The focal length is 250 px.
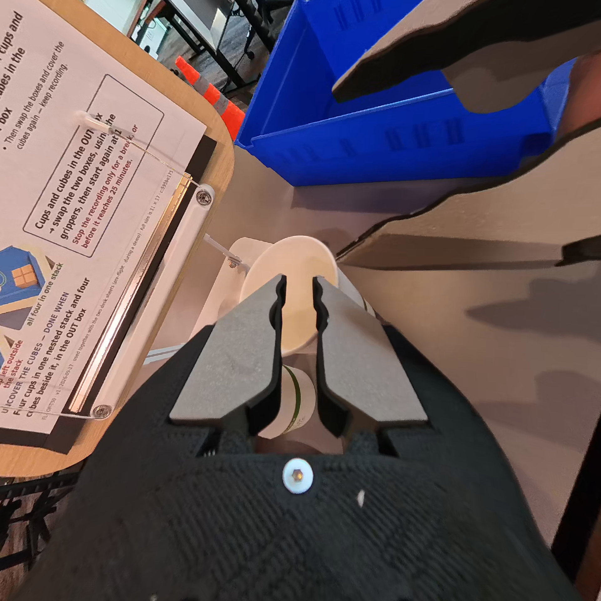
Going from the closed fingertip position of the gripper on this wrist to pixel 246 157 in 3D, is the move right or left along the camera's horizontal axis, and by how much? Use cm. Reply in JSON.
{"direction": "left", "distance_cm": 10.4}

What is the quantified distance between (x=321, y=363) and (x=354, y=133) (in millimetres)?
224

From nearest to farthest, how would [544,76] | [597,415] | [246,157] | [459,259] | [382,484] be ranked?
1. [382,484]
2. [459,259]
3. [544,76]
4. [597,415]
5. [246,157]

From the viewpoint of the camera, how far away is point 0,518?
174.9 cm

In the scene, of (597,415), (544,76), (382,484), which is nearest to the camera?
(382,484)

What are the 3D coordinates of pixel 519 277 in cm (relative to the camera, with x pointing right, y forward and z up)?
(16.8, 19.4, 1.8)

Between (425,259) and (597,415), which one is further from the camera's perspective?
(597,415)

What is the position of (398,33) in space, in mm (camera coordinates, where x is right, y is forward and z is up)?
(33, 86, 91)

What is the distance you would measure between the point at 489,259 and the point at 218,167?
0.736 ft

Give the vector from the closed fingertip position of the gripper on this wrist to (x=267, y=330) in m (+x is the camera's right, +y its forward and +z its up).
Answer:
(-0.012, -0.060, -0.026)

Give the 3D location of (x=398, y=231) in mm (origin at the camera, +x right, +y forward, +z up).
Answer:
(31, 80, 22)

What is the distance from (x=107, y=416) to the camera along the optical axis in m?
0.202

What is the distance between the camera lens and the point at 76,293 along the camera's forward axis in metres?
0.194

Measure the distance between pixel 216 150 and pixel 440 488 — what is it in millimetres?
260

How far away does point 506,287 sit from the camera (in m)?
0.196

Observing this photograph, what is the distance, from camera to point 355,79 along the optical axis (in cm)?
10.2

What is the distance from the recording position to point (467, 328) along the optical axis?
0.669 feet

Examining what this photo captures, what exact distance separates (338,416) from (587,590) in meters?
0.206

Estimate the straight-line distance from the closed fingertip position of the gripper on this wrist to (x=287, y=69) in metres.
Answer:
0.338

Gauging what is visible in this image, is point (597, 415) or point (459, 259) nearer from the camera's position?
point (459, 259)

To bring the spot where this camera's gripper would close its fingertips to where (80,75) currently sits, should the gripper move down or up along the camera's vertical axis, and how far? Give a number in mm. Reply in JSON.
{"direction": "up", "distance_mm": 140}

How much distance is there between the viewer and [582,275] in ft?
0.570

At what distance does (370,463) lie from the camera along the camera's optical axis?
0.052m

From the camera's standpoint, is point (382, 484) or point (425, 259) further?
point (425, 259)

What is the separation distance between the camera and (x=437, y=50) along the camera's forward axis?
0.087 m

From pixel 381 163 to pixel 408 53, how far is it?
17.9cm

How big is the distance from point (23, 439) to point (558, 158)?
34.0 cm
